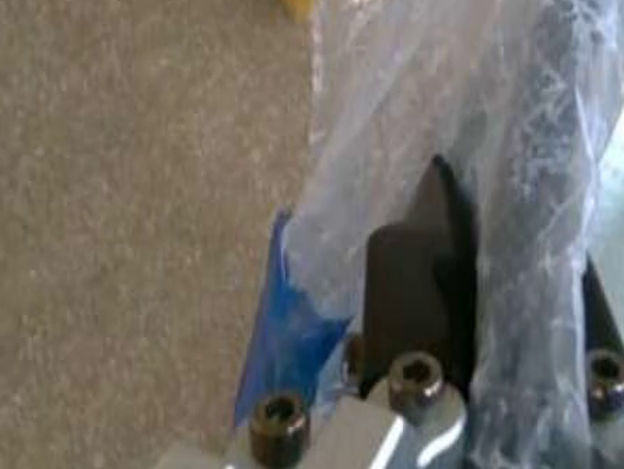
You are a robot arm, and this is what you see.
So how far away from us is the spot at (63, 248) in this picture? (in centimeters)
It's 40.7cm away.
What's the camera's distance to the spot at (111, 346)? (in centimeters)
That's 39.0cm.
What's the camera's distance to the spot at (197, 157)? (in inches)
Maybe 16.9in.
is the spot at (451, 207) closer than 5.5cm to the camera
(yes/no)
no
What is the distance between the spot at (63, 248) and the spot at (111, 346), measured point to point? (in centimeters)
~5.3cm
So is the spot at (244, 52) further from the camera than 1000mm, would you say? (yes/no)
no
